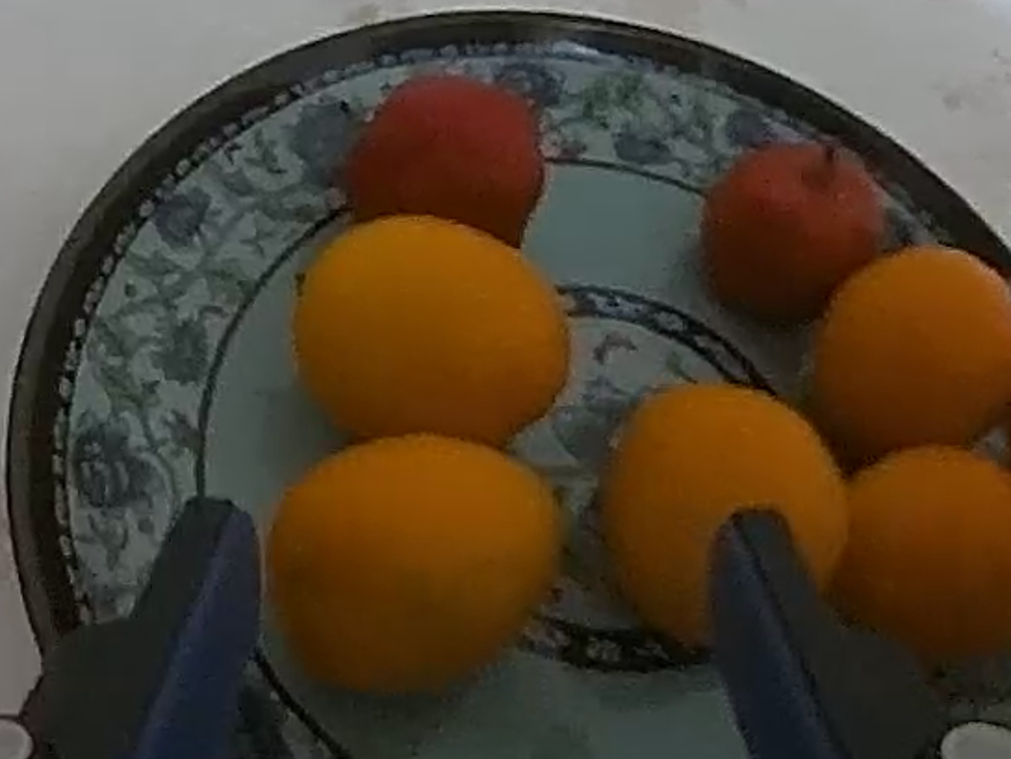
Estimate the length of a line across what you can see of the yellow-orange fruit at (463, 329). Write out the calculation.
True span ≈ 3.7 cm
Opposite edges: (293, 323), (567, 334)
Span in the image = √((567 - 293)² + (334 - 323)²) = 274 px
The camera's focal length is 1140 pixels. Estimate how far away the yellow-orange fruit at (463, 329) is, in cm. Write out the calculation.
Depth = focal length × true span / span in the image = 1140 × 3.7 / 274 = 15.4 cm
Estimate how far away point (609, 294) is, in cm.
19.4
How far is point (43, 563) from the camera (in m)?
0.130
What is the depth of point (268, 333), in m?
0.175
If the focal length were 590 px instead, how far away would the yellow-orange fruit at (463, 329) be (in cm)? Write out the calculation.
Depth = focal length × true span / span in the image = 590 × 3.7 / 274 = 8.0 cm
